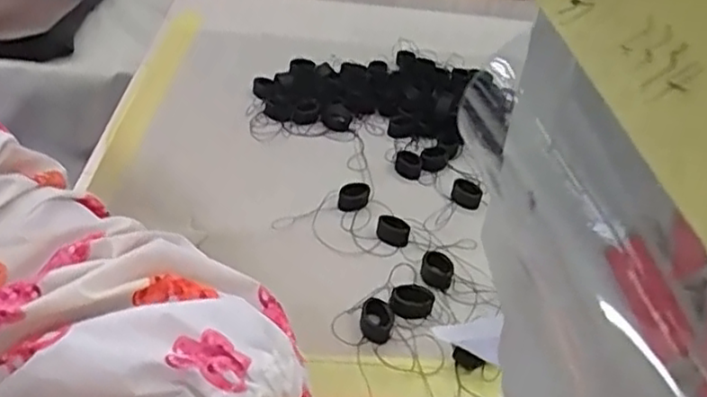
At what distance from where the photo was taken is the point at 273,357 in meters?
0.22

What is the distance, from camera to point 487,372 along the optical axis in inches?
11.72

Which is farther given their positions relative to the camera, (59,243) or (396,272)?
(396,272)

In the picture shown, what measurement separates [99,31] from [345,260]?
22.17 inches

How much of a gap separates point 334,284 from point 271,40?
0.950ft

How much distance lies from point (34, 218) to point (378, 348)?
153 mm

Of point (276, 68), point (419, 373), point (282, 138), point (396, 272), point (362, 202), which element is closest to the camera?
point (419, 373)

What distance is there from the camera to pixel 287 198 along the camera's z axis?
1.287 feet

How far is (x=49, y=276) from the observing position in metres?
0.22

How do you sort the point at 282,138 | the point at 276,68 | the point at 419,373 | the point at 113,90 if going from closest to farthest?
1. the point at 419,373
2. the point at 282,138
3. the point at 276,68
4. the point at 113,90

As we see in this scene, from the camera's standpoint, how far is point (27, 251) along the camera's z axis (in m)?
0.23

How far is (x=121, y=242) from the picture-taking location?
0.781 feet

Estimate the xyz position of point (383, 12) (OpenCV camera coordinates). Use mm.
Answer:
(30, -186, 673)

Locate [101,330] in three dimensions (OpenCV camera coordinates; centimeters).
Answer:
(-8.0, 4.2, 21.6)

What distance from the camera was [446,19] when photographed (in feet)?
2.17

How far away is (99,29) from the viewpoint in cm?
78.8

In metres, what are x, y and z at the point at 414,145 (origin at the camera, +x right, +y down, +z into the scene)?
(0.040, -0.035, 0.443)

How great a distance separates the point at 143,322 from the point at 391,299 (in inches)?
5.32

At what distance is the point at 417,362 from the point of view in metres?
0.30

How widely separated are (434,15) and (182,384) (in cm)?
53.8

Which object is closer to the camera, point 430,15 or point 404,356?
point 404,356

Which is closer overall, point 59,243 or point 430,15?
point 59,243

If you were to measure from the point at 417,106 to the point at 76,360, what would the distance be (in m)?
0.32
